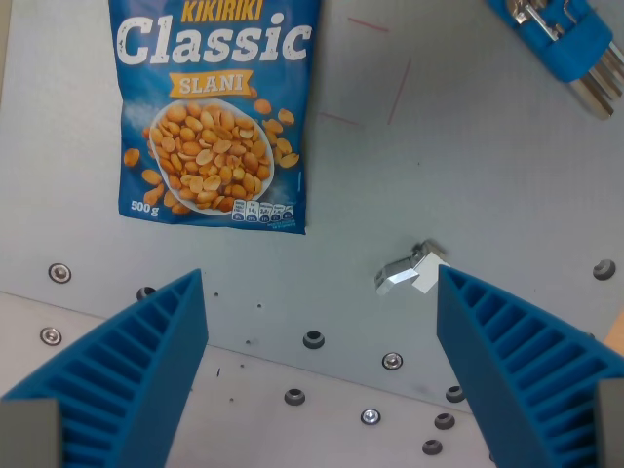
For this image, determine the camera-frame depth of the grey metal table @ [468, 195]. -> 53.2 centimeters
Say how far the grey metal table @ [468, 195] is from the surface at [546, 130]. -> 8.4 centimeters
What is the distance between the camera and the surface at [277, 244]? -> 55.8 centimeters
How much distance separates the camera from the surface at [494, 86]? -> 48.6 centimeters
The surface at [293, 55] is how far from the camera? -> 43.2 centimeters
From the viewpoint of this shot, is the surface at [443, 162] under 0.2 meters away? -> no
